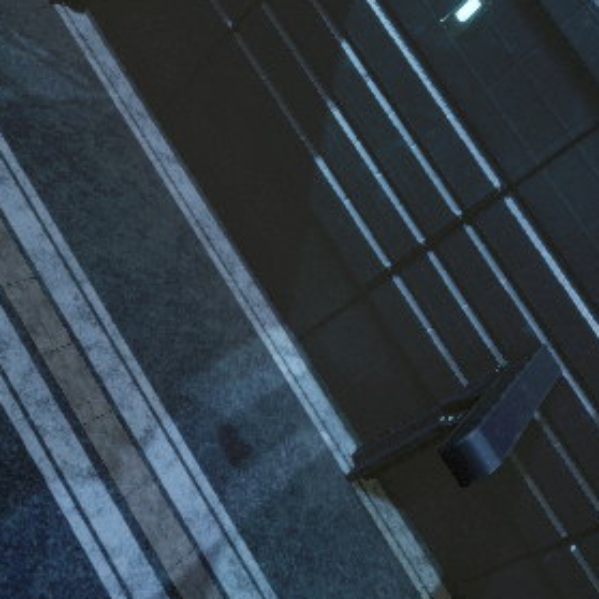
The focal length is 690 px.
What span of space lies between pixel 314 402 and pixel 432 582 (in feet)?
14.2

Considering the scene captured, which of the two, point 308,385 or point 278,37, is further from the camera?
point 308,385

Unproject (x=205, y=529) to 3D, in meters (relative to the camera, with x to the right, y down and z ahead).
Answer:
(-1.34, 3.53, 12.05)

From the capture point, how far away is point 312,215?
563 inches

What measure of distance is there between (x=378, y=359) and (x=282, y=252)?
3.08 meters

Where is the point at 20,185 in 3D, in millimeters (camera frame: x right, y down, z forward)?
(-4692, -2090, 12943)

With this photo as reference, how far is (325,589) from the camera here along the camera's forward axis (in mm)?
12923

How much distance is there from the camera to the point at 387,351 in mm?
14152

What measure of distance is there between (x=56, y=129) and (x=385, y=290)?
7.04 metres

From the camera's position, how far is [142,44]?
15687 millimetres

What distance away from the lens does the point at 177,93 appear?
15.6 meters

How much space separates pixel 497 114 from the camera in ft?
37.5

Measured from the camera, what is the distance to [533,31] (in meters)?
10.6

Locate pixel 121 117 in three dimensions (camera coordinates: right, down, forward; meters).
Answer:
(-3.69, -4.01, 15.34)

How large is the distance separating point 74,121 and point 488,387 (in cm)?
959

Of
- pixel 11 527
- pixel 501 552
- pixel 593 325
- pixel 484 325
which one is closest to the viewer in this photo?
pixel 11 527

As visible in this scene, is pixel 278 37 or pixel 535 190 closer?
pixel 535 190

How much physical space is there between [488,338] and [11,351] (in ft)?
25.4

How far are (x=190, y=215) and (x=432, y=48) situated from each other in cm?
636

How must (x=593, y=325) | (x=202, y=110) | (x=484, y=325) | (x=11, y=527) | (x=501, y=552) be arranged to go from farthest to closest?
(x=202, y=110), (x=501, y=552), (x=484, y=325), (x=593, y=325), (x=11, y=527)

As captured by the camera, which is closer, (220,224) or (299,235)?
(299,235)

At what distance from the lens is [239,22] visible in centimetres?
1405

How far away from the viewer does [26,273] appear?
40.0ft
